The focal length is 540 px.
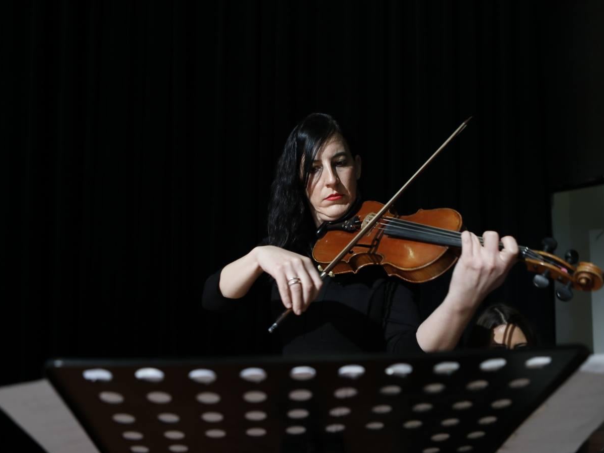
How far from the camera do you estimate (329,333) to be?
44.2 inches

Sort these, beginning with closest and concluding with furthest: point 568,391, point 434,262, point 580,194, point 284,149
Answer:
point 568,391, point 434,262, point 284,149, point 580,194

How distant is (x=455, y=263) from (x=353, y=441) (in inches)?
22.5

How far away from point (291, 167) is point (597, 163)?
1586 millimetres

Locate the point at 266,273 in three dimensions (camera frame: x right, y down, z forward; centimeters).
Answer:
(-8, 10, 119)

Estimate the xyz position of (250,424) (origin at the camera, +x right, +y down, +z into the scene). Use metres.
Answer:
(-0.06, 0.21, 0.58)

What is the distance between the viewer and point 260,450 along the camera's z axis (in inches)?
24.4

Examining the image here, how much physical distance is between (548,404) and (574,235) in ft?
6.07

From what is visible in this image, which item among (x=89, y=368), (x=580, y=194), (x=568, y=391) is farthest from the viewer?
(x=580, y=194)

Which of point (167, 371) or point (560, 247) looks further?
point (560, 247)

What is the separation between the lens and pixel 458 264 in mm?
913

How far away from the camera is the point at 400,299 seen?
44.2 inches

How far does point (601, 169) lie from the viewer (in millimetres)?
2227

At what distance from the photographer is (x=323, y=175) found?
1.21 meters

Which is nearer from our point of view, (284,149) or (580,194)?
(284,149)

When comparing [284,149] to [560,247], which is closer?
[284,149]

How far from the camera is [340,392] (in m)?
0.54

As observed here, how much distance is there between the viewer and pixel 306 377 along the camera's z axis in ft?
1.70

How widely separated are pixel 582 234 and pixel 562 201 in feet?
0.58

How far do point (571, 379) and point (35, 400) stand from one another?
0.54 metres

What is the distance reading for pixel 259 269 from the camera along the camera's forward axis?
39.5 inches

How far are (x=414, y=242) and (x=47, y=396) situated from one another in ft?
2.44

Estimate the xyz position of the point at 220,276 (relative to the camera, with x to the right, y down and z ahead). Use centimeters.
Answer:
(-17, 10, 112)
